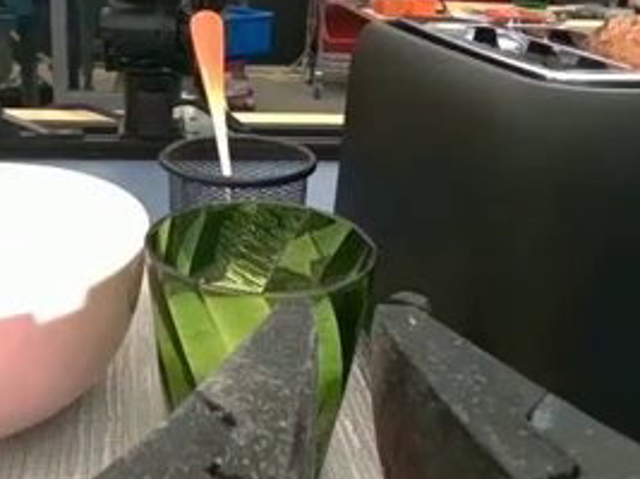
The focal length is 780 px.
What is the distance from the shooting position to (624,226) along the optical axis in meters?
0.286

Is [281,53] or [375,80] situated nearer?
[375,80]

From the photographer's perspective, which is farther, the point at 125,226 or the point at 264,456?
the point at 125,226

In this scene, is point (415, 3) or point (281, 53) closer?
point (415, 3)

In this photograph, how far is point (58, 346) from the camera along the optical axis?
0.296 metres

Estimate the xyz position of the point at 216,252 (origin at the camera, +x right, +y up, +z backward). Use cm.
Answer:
(-4.6, -0.5, -33.4)

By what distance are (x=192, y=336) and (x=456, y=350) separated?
19.6 cm

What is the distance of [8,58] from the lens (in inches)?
106.07

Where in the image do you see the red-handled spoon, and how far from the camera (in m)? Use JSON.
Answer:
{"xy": [207, 82], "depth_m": 0.471}

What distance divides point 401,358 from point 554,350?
9.08 inches

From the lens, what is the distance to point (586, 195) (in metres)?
0.281

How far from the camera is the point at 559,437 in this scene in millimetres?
67

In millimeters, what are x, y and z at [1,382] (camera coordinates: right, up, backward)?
(-121, -54, -286)

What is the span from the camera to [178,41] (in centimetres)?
67.8

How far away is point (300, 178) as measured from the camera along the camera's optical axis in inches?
16.30

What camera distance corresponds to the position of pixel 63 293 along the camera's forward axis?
0.291 metres

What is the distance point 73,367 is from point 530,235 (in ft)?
0.613

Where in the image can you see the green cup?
[260,298]

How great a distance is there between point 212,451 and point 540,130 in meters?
0.242
